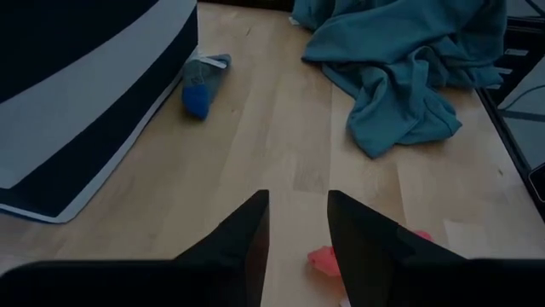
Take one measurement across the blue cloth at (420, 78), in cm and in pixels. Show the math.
Real size: about 28.0 cm
Opposite edges: (329, 78), (501, 78)
Size in pixels = 501 - 329 = 172 px
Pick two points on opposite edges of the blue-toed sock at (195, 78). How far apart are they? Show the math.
Real size: about 5.4 cm
Opposite edges: (182, 72), (218, 88)
Size in pixels = sqrt((218 - 182)^2 + (88 - 72)^2) = 39 px
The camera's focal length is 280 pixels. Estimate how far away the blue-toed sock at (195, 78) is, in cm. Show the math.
Depth = focal length * real size / size in pixels = 280 * 5.4 / 39 = 38.8 cm
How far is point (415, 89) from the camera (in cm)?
37.8
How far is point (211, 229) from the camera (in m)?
0.288
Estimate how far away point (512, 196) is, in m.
0.336
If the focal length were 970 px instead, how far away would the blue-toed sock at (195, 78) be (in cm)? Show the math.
Depth = focal length * real size / size in pixels = 970 * 5.4 / 39 = 134.3 cm
